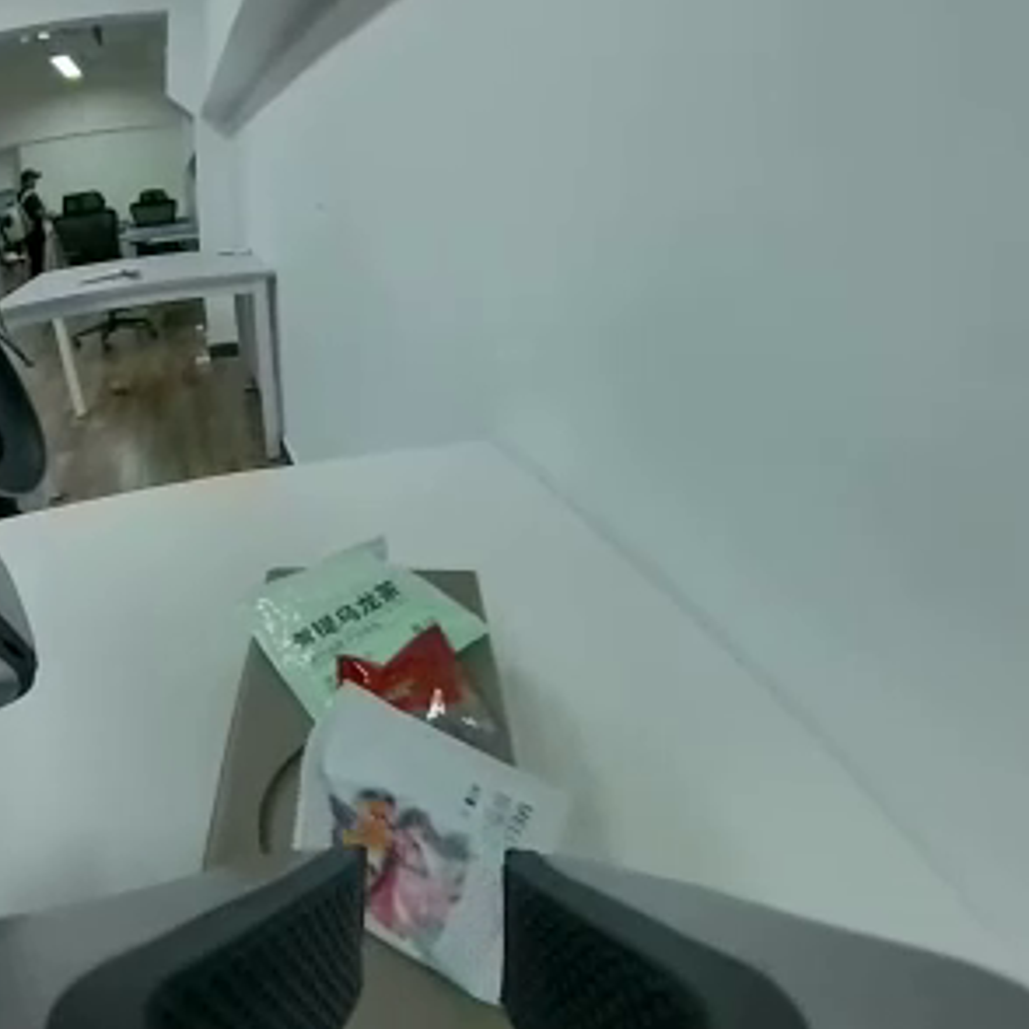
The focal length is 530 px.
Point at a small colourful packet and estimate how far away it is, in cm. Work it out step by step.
Position in the image: (365, 607)
Edges: (275, 659), (433, 584)
Span in the image = √((433 − 275)² + (659 − 584)²) = 175 px
Real span ≈ 8.5 cm
Distance = focal length × real span / span in the image = 530 × 8.5 / 175 = 25.7 cm
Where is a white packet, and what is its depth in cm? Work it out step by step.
Position in the image: (435, 813)
Edges: (372, 932), (466, 748)
Span in the image = √((466 − 372)² + (932 − 748)²) = 207 px
Real span ≈ 7.2 cm
Distance = focal length × real span / span in the image = 530 × 7.2 / 207 = 18.4 cm
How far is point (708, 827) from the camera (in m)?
0.26
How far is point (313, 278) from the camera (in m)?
1.23
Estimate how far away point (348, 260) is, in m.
0.97
